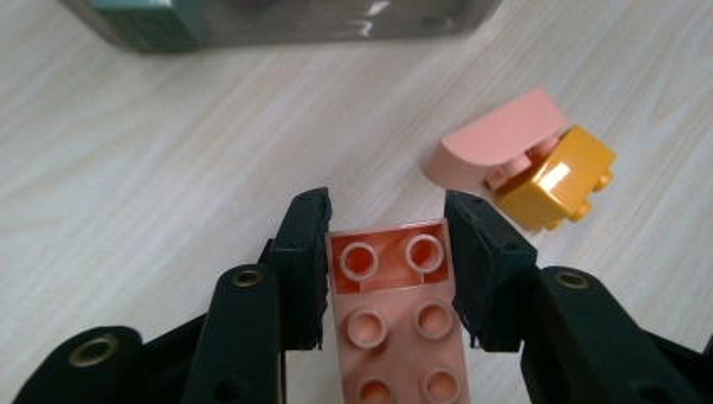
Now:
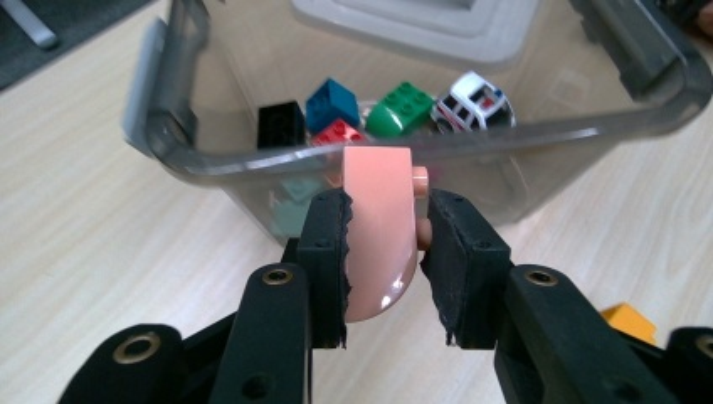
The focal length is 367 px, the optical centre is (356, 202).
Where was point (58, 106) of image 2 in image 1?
out of view
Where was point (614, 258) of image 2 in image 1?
[587, 93]
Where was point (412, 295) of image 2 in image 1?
[298, 123]
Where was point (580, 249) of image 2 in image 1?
[544, 80]
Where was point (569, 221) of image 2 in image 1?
[535, 42]
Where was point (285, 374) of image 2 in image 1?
on the gripper
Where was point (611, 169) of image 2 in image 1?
out of view
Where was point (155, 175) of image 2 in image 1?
out of view
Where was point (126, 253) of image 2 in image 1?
out of view
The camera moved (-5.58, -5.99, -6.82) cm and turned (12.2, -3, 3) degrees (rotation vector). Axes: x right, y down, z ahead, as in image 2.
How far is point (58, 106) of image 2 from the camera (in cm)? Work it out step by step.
Same point in image 1: out of view, so can't triangulate
Estimated depth ≈ 33.3 cm
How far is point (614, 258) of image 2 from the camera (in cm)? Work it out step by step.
Same point in image 1: (587, 93)
Lens distortion: small
With the camera's turn undone = (587, 93) rotated by (-12.2, 3, -3) degrees = (600, 160)
Shift in y = 160 - 258 = -98 px
Pixels from centre = 160 - 202 = -42 px
Depth = (focal length × move down - pixels from centre × move ahead) / shift = (367 × (-5.99) - (-42) × (-6.82)) / (-98) = (-2198.33 - 286.44) / (-98) = -2484.77 / (-98) = 25.4 cm
